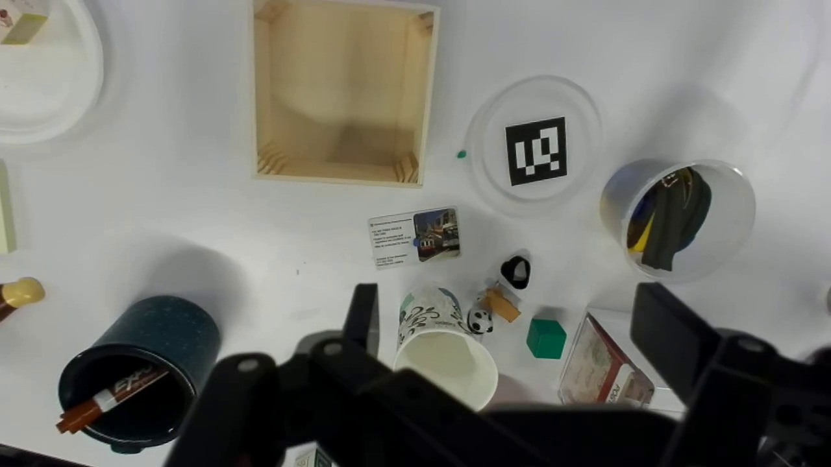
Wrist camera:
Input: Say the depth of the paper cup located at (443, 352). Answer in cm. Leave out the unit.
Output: 47.9
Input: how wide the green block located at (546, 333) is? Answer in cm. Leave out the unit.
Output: 3.8
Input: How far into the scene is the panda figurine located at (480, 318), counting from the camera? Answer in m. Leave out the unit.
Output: 0.485
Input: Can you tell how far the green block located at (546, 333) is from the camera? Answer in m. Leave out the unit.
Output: 0.492
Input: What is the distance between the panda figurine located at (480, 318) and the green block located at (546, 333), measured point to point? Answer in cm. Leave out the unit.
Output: 7.1
